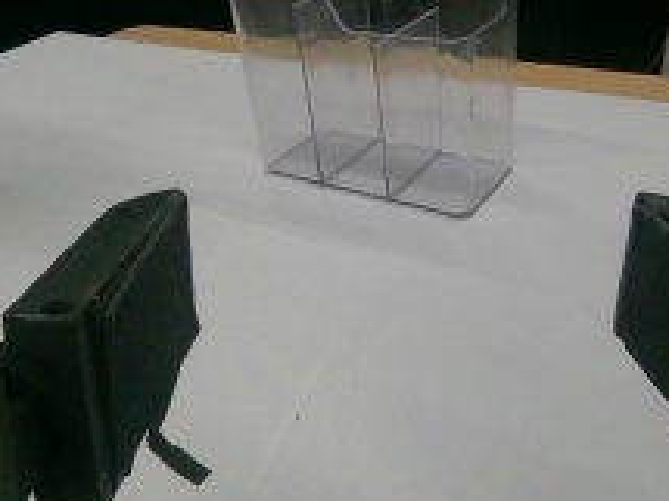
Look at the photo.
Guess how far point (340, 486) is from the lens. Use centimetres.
20.7 centimeters
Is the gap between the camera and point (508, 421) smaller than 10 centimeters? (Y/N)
N
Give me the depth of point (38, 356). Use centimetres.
7.1 centimeters
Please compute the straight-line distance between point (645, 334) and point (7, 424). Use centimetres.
8.0 centimeters
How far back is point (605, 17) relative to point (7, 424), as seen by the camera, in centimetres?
163.7 centimeters
